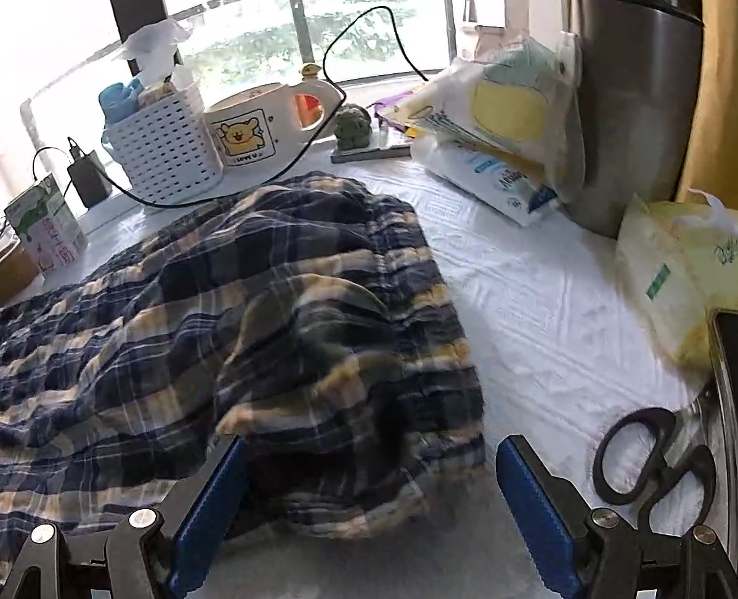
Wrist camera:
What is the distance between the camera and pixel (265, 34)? Around 144.8 centimetres
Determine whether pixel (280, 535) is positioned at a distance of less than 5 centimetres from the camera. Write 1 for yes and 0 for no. 0
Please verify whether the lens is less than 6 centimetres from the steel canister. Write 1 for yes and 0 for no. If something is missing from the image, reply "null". 0
